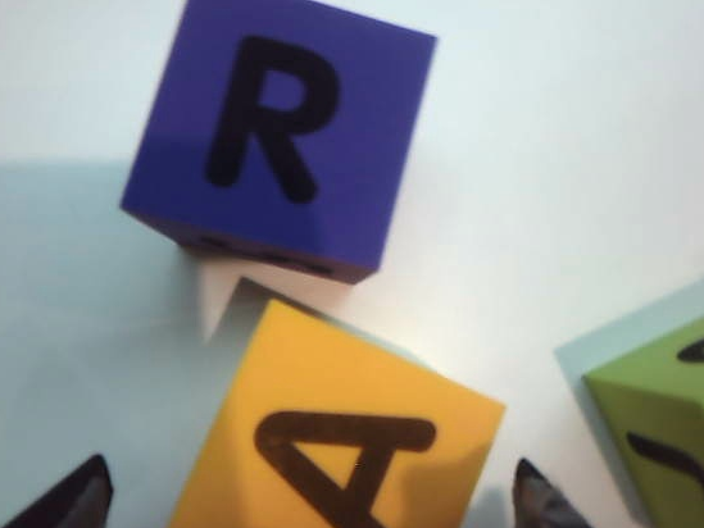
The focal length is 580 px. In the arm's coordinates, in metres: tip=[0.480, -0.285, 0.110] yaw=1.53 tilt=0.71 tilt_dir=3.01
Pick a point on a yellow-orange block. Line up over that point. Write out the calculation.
Yellow-orange block: at (336, 444)
Spot straight below the gripper: (309, 471)
Error right in the image ≈ 0.004 m
Error up in the image ≈ 0.004 m
Image right, in the arm's axes = (cos(yaw), sin(yaw)) = (cos(1.53), sin(1.53)) = (0.041, 0.999)
Image up, in the arm's axes = (-sin(yaw), cos(yaw)) = (-0.999, 0.041)
Move = error right · image right + error up · image up = 0.004 · (0.041, 0.999) + 0.004 · (-0.999, 0.041) = (-0.004, 0.004) m
Target = tip + move = (0.480, -0.285) + (-0.004, 0.004) = (0.476, -0.281) m
Length of the move = √((-0.004)² + 0.004²) = 0.006 m
Lined up before the move (within 0.02 m)? 0.006 < 0.02, so yes
